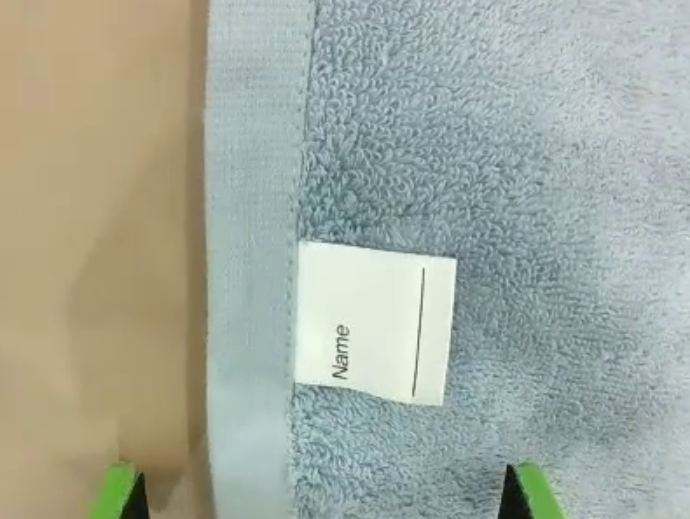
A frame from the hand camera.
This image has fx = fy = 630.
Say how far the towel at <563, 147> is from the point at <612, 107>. 1.5 cm
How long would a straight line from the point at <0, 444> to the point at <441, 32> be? 13.6 cm
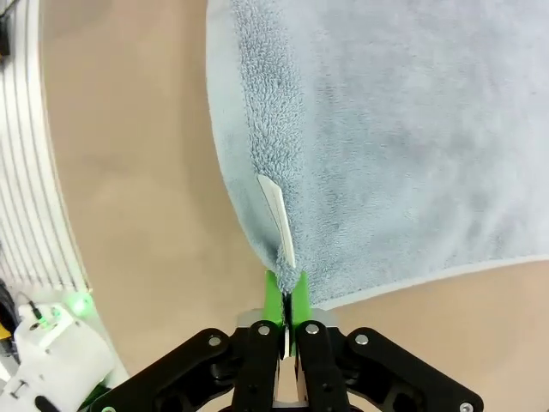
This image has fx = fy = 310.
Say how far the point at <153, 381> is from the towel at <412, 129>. 16.8 cm
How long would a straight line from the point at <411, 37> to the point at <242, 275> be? 18.1 cm
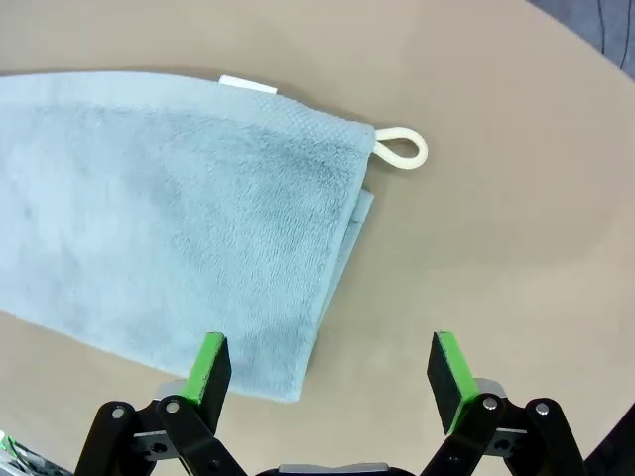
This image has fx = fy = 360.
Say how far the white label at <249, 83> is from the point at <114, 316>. 18.2 cm
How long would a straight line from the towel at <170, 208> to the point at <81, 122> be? 8.0 cm
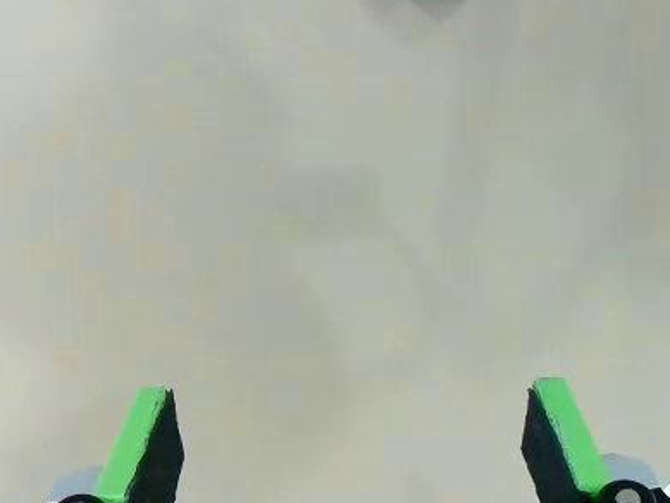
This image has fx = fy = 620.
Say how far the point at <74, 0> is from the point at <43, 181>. 9.4 cm
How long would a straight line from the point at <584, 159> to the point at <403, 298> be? 11.6 cm
